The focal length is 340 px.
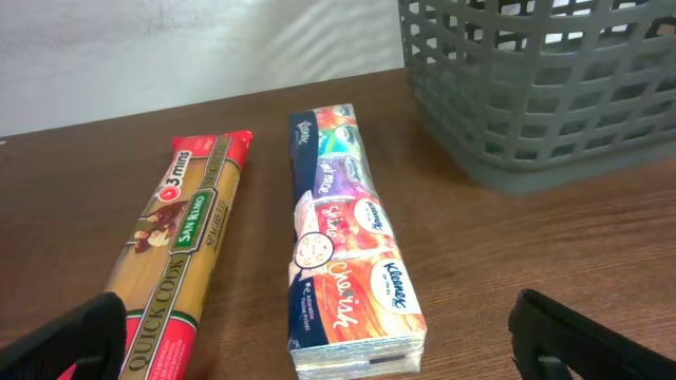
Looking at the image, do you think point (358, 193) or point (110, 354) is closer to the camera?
point (110, 354)

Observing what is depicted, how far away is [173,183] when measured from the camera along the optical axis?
332mm

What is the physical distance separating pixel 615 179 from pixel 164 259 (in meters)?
0.404

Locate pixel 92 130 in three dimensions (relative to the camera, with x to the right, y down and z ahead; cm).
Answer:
(-38.4, -9.5, 52.9)

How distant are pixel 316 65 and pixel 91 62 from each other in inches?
13.16

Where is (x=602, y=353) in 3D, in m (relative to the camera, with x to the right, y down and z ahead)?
(0.050, 0.031, 0.064)

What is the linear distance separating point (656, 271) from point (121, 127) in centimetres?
64.9

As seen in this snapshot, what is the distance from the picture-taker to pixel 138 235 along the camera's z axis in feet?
0.951

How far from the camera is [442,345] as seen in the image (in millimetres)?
221

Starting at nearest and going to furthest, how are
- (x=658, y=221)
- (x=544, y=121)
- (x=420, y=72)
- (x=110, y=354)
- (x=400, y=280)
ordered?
(x=110, y=354) < (x=400, y=280) < (x=544, y=121) < (x=658, y=221) < (x=420, y=72)

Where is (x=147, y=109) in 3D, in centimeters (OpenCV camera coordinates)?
(-31.2, -13.3, 55.5)

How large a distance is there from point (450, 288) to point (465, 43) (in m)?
0.185

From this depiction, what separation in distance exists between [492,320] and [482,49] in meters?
0.189

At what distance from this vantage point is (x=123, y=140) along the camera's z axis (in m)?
0.491

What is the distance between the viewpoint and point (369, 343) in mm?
179

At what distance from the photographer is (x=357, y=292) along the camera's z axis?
0.632 ft

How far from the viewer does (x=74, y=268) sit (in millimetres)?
308

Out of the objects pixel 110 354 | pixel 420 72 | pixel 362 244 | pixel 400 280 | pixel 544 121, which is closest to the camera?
pixel 110 354

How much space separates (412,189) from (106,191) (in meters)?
0.350

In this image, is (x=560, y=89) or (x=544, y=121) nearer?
(x=560, y=89)

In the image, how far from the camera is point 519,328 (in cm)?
9.0

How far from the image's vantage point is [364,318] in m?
0.183

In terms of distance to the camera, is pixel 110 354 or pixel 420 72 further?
pixel 420 72
